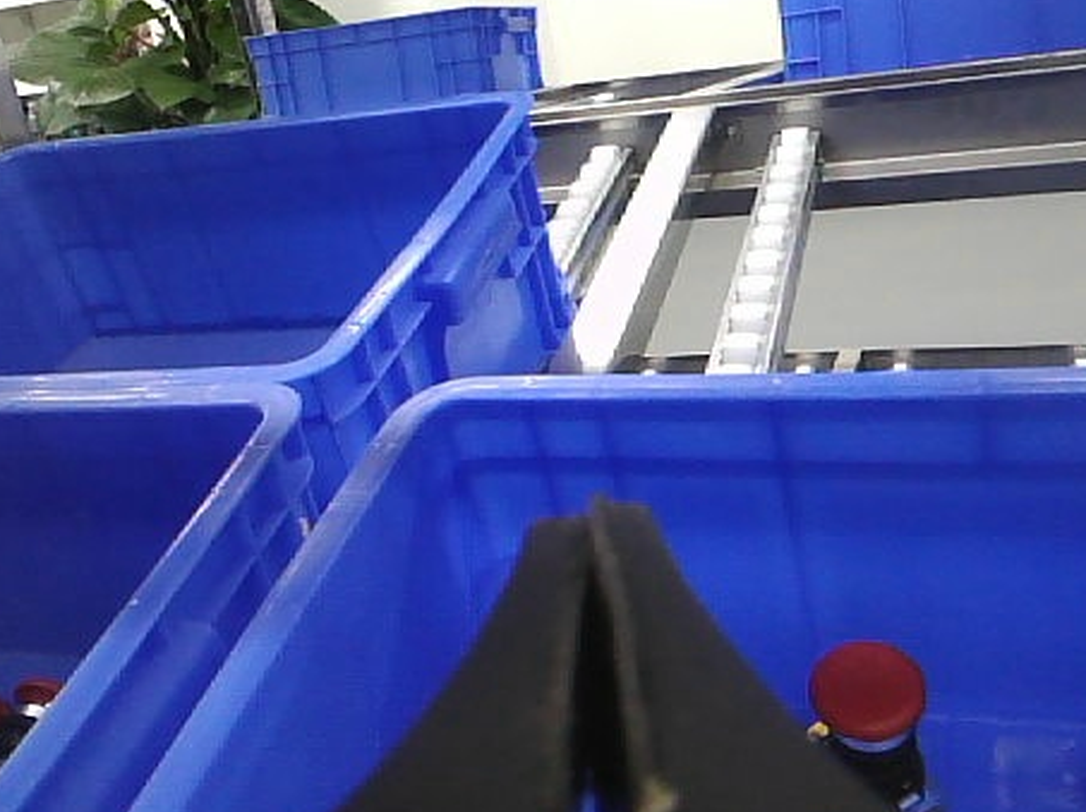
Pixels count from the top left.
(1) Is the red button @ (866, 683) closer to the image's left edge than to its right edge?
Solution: No.
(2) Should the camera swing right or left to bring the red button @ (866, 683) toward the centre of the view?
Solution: Right.
